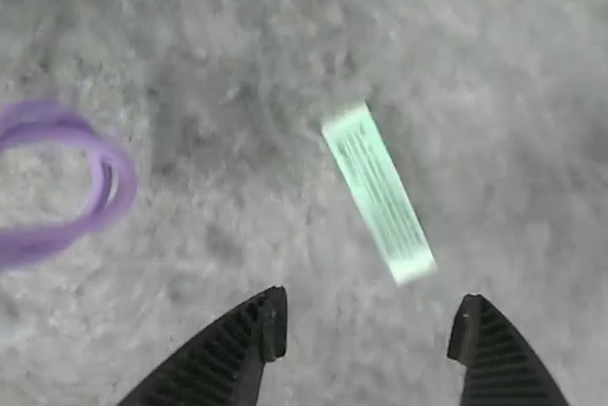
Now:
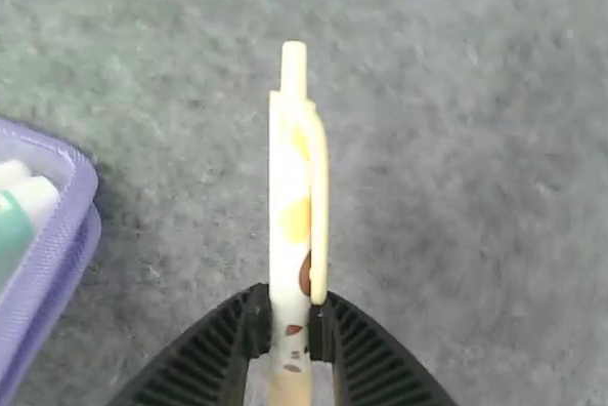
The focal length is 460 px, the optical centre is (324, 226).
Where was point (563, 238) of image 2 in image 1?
out of view
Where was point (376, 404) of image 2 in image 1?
on the gripper
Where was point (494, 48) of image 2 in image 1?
out of view
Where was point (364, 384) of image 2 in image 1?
on the gripper
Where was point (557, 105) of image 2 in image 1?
out of view
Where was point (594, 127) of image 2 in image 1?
out of view
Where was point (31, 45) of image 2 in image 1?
out of view
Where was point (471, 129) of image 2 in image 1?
out of view
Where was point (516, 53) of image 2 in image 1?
out of view
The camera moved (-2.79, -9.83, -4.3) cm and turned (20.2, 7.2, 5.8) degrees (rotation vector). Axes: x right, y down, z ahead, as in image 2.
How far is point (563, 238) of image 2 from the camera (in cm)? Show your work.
Same point in image 1: out of view, so can't triangulate
Depth ≈ 20.4 cm
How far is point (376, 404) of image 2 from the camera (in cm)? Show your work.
Same point in image 1: it moves with the camera, so can't triangulate
Depth ≈ 8.9 cm
